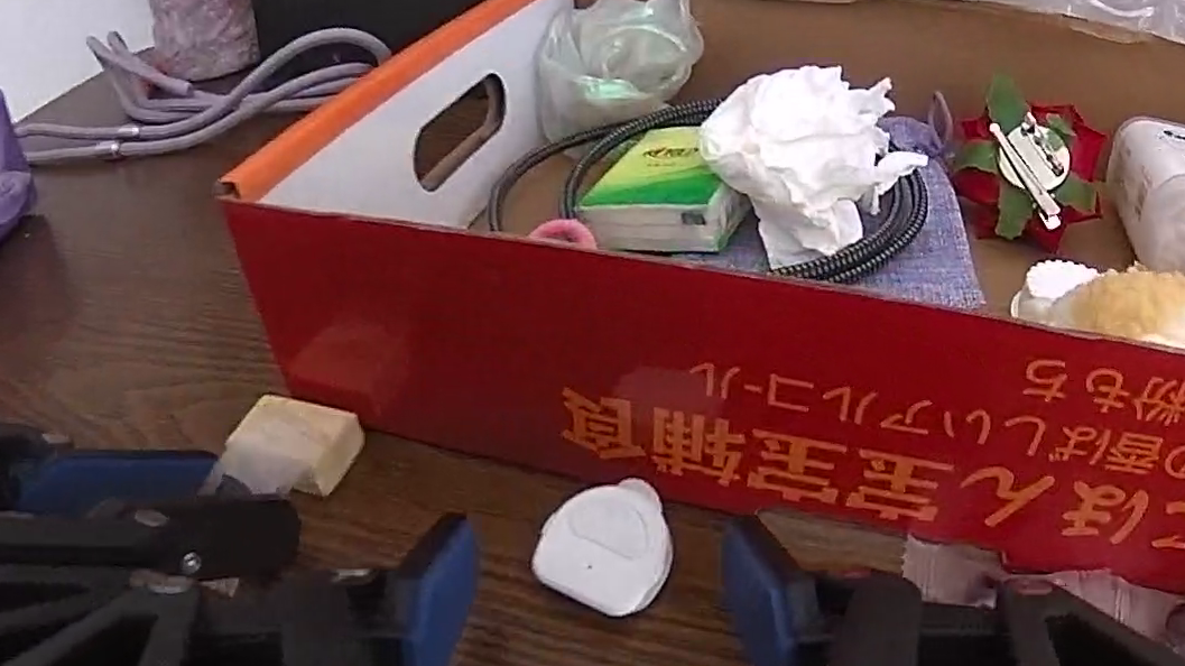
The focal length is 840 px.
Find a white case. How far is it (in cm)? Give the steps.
Location: (602, 543)
Endpoints: (550, 516), (670, 568)
Size in the image = sqrt((670 - 550)^2 + (568 - 516)^2) = 131 px
Real size ≈ 2.8 cm
Depth = focal length * real size / size in the image = 840 * 2.8 / 131 = 18.0 cm
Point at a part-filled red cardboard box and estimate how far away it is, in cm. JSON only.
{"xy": [823, 425], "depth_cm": 16.0}
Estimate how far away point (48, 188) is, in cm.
37.6
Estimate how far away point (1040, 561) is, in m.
0.163
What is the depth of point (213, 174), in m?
0.363
